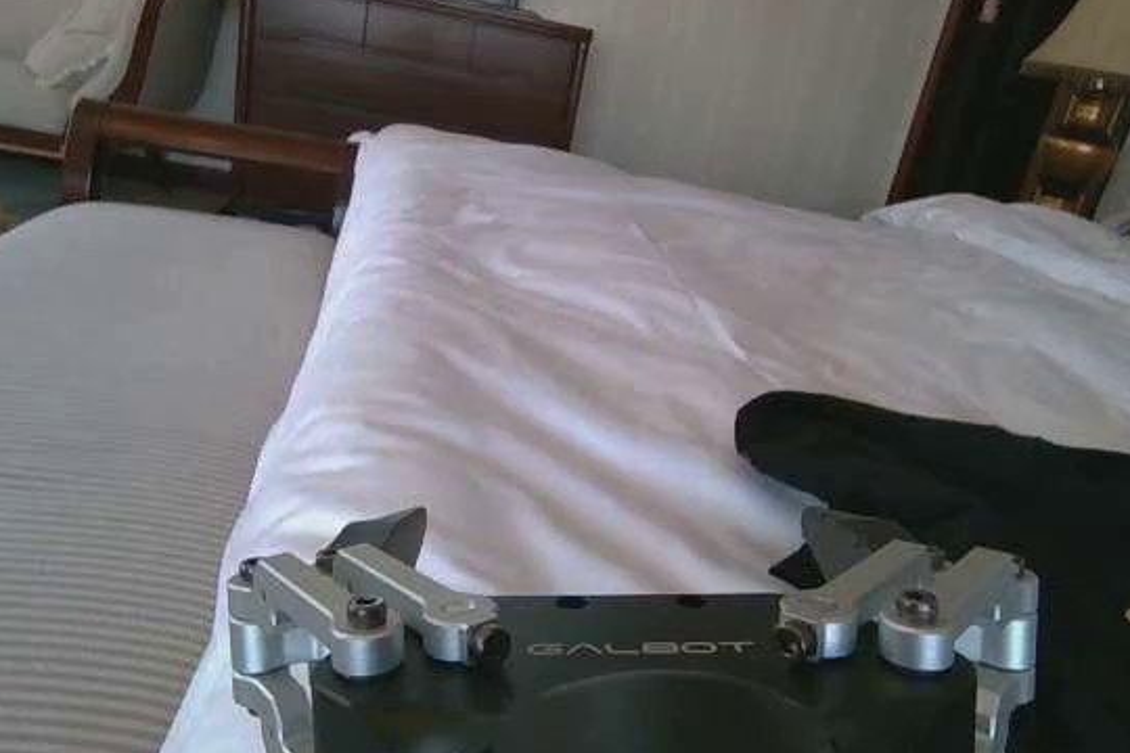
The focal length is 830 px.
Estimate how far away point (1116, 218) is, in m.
2.224
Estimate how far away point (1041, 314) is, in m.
0.941
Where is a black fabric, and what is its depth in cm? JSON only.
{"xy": [1126, 733], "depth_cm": 31.0}
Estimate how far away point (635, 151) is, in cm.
348.1
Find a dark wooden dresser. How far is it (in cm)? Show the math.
Pixel: (346, 53)
Edge pixels: (242, 41), (579, 94)
Apparent span = sqrt((579 - 242)**2 + (94 - 41)**2) = 341 px
Real span ~ 112.7 cm
Depth = focal length * real span / apparent span = 830 * 112.7 / 341 = 274.3 cm
